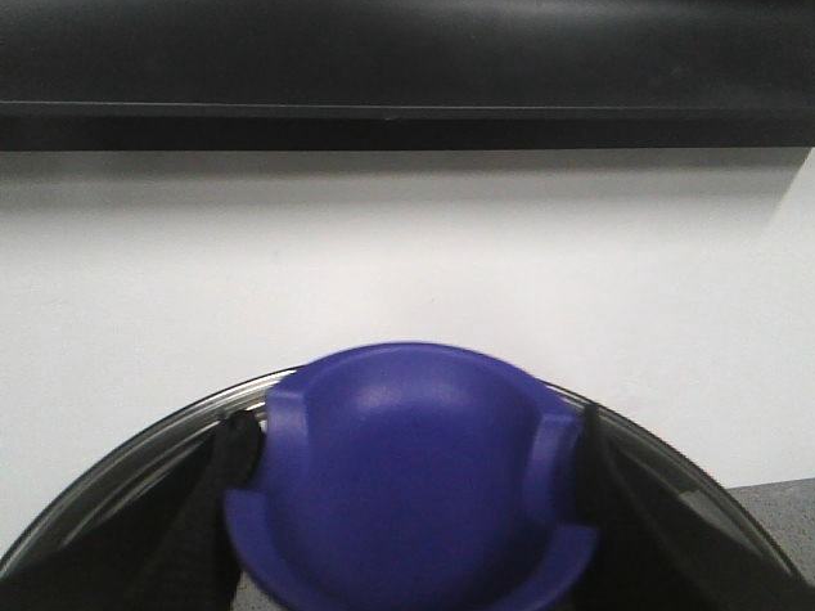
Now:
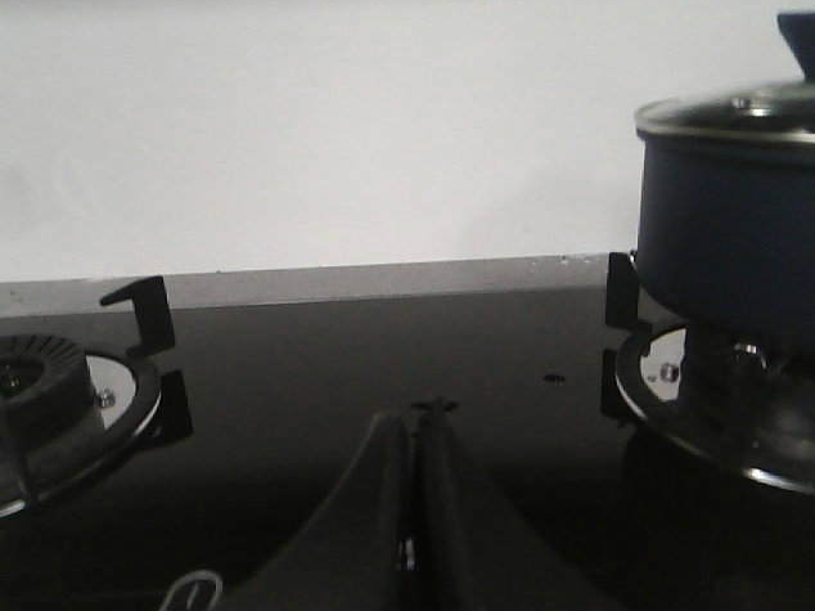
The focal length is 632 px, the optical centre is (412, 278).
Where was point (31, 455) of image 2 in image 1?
out of view
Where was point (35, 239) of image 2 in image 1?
out of view
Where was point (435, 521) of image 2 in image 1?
on the gripper
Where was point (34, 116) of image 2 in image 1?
out of view
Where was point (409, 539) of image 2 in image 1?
on the gripper
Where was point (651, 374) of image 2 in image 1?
out of view
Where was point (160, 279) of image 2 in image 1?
out of view
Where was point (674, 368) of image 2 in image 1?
out of view
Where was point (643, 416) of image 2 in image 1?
out of view
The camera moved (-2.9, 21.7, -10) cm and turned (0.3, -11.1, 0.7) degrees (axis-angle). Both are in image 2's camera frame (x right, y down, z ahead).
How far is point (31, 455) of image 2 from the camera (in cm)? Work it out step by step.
Same point in image 1: out of view, so can't triangulate
Estimated depth ≈ 31.1 cm
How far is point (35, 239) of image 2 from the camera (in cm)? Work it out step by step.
Same point in image 1: out of view, so can't triangulate
Estimated depth ≈ 58.1 cm
